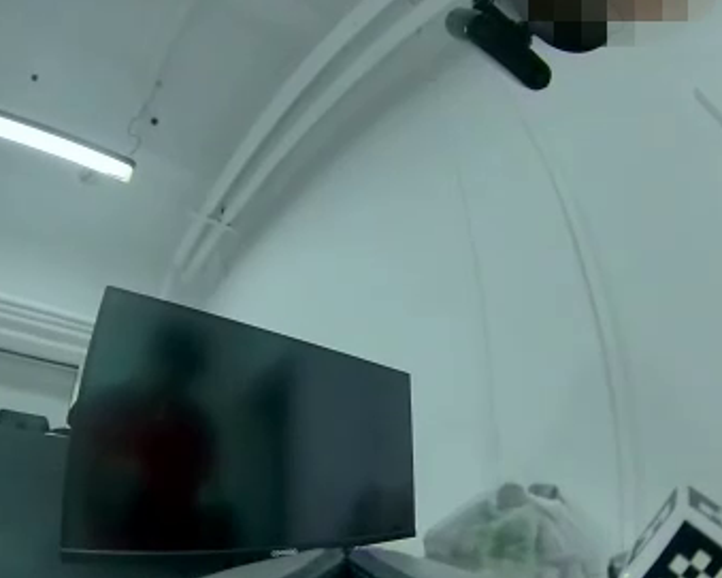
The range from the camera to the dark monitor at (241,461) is 15.7 inches.
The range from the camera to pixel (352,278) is 57.5 inches.
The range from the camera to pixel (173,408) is 14.7 inches.
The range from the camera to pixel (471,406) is 31.8 inches.
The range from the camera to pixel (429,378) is 37.2 inches.
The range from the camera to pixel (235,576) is 2.5 inches.
